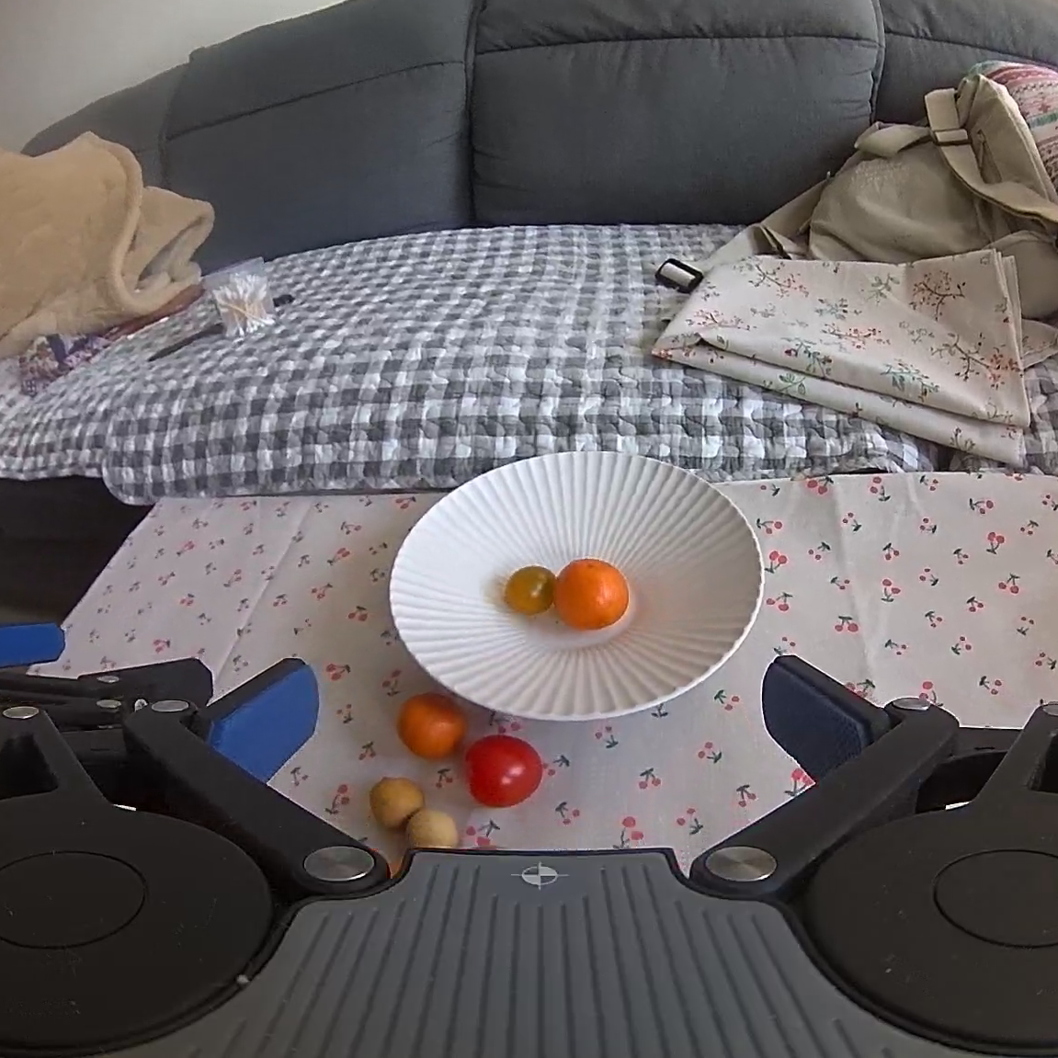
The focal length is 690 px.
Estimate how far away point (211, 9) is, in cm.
102.0
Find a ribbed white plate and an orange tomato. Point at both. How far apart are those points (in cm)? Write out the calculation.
Ribbed white plate: pixel (686, 553), depth ~ 41.6 cm
Orange tomato: pixel (588, 586), depth ~ 38.6 cm
Offset across the image ~ 6.4 cm
Depth offset = 41.6 - 38.6 = 3.0 cm
Distance = sqrt(offset across the image**2 + depth offset**2) = sqrt(6.4**2 + 3.0**2) = 7.1 cm
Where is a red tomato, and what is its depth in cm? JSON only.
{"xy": [502, 769], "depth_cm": 31.4}
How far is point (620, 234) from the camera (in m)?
0.85
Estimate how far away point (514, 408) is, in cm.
53.3
